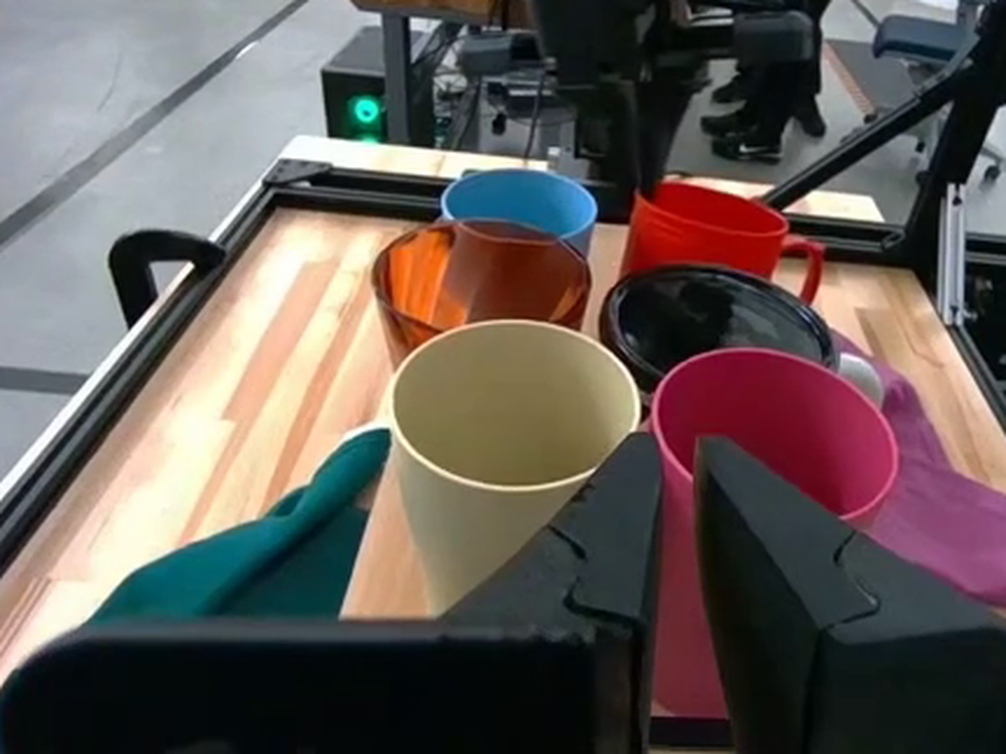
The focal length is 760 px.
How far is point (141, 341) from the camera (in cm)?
60.9
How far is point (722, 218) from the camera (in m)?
0.432
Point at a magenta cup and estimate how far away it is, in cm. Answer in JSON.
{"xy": [757, 395], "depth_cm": 26.0}
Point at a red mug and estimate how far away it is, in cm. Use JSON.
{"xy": [694, 227], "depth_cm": 38.0}
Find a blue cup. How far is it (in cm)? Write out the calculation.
Position in the image: (533, 197)
Edges: (453, 183), (595, 221)
Span in pixels = sqrt((595 - 453)^2 + (221 - 183)^2) = 147 px
True span ≈ 7.6 cm
Depth = focal length * true span / span in pixels = 760 * 7.6 / 147 = 39.3 cm
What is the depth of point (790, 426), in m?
0.260
